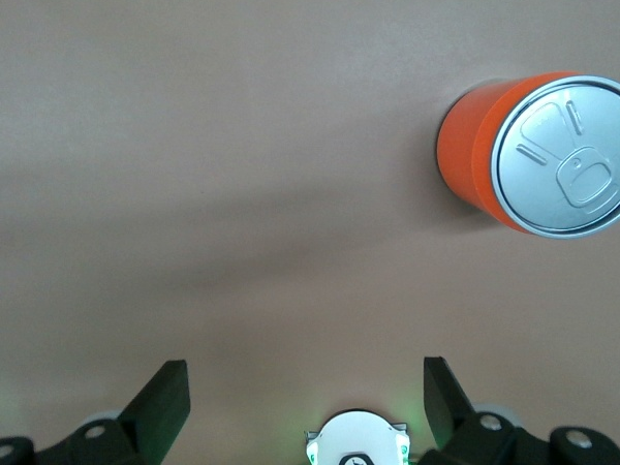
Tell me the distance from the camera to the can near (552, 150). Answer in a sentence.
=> The can near (552, 150) lies at roughly 39.6 cm from the camera.
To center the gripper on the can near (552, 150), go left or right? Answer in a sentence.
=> To center on the can near (552, 150), the arm must translate right.
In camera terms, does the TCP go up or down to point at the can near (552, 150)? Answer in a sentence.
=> Per the wrist feed, pointing the jaws at the can near (552, 150) needs a move up.
